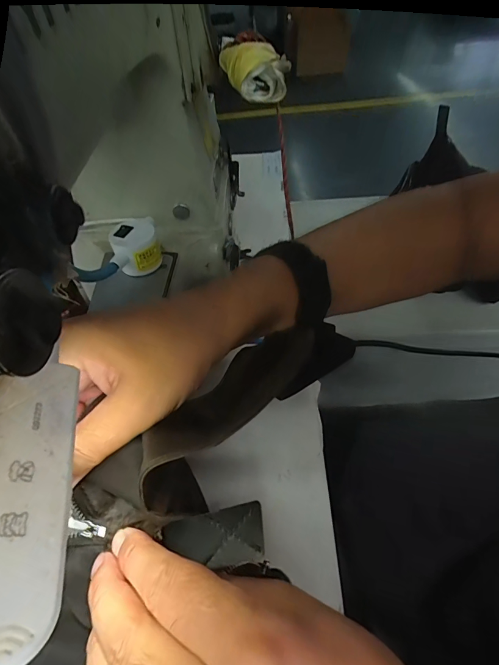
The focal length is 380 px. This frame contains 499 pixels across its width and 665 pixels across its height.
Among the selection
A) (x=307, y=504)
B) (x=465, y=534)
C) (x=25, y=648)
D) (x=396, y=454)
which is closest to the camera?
(x=25, y=648)

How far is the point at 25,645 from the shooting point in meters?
0.08

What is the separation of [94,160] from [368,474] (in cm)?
46.6

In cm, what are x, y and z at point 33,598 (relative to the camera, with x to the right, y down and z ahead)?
(-5.0, 6.2, 8.8)

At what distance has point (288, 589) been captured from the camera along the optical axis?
168 mm

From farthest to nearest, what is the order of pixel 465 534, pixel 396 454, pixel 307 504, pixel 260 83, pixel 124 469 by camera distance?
pixel 396 454 > pixel 465 534 > pixel 307 504 > pixel 260 83 > pixel 124 469

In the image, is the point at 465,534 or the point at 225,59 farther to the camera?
the point at 465,534

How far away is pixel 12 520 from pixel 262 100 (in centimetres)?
27.8

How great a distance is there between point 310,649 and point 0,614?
0.10 meters

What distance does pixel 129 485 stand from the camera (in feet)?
0.62

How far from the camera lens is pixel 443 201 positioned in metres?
0.29

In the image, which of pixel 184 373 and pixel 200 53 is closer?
pixel 184 373

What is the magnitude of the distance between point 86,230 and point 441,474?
487 mm

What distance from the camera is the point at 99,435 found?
0.19 meters

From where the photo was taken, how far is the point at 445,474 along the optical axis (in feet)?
1.53

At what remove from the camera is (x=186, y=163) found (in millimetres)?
294

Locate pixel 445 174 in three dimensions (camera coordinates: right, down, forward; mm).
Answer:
(451, -363, 871)

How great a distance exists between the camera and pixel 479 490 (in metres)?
0.44

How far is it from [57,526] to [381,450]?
1.556 feet

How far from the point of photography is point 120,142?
11.22 inches

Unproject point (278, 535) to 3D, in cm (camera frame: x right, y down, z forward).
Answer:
(2.4, 16.7, 31.2)

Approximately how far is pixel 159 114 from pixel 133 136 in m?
0.03

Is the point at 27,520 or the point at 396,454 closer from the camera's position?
the point at 27,520
